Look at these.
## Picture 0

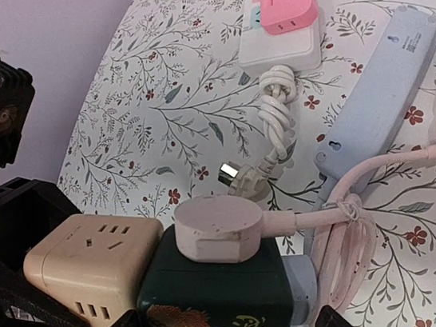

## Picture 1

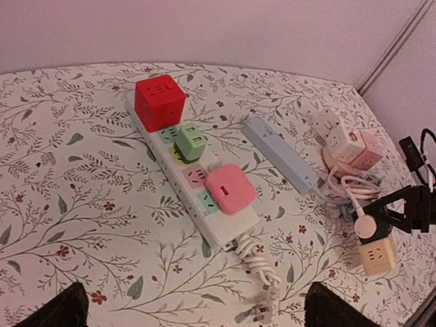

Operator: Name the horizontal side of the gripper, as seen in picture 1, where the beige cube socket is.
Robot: right
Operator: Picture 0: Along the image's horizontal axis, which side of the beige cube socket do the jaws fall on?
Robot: right
